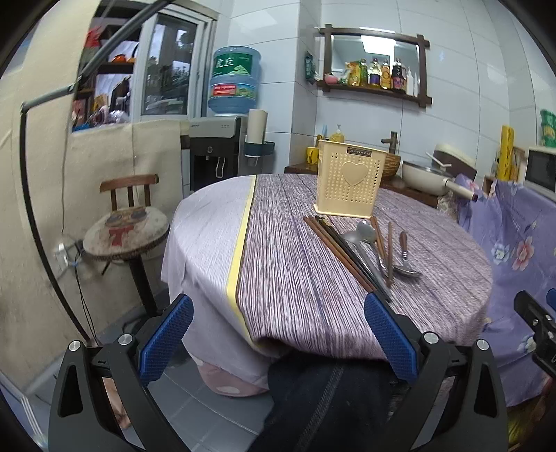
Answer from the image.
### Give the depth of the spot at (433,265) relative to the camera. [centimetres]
Around 27.9cm

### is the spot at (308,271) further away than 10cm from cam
Yes

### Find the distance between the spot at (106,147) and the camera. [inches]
Around 24.1in

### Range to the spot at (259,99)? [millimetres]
Around 1033mm

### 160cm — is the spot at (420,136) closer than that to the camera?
Yes

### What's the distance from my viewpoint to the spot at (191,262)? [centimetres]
Around 25.5cm

